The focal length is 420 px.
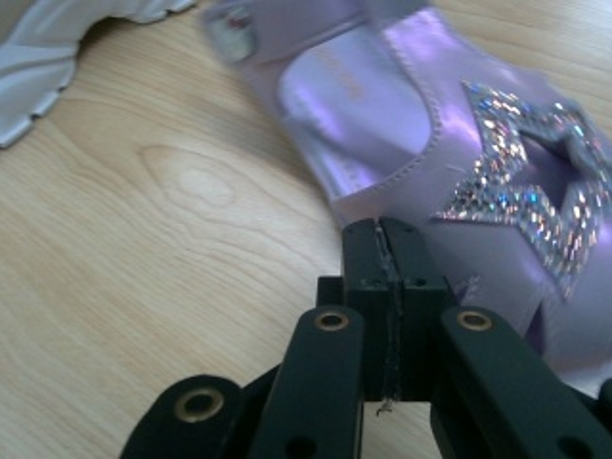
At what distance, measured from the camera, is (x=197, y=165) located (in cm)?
15.8

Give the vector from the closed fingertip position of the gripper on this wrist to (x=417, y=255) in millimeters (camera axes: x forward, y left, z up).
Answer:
(-27, -5, 1)

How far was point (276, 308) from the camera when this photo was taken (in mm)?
131

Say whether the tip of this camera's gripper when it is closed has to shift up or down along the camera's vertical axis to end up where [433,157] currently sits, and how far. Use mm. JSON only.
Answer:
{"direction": "up", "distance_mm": 25}

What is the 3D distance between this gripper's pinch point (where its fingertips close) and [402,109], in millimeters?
40

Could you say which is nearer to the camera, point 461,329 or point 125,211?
point 461,329

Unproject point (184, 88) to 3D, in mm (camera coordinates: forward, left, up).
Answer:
(176, 50, 58)

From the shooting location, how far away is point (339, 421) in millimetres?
49

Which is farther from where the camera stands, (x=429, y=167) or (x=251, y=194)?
(x=251, y=194)

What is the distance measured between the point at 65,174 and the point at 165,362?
0.085 meters

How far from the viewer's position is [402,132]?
0.368 ft

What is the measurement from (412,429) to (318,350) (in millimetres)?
67

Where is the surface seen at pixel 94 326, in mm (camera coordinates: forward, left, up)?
(136, 66, -30)

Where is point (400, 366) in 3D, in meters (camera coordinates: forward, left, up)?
(0.076, -0.018, -0.025)

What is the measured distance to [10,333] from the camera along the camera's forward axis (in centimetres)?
13.9

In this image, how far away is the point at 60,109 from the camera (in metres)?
0.178

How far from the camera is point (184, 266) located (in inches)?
5.56

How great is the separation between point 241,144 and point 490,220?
99 millimetres

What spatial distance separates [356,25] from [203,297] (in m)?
0.095

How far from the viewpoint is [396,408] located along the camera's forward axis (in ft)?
0.370

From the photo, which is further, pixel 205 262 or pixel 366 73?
pixel 205 262

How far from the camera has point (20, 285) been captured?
14.6cm

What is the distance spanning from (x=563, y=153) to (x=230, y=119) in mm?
118

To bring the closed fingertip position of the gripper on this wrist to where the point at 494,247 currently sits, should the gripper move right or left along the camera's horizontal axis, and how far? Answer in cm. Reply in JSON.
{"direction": "right", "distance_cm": 2.1}

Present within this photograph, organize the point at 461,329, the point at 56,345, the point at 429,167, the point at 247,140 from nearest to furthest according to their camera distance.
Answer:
the point at 461,329
the point at 429,167
the point at 56,345
the point at 247,140

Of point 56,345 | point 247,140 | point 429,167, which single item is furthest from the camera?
point 247,140

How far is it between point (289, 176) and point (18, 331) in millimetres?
100
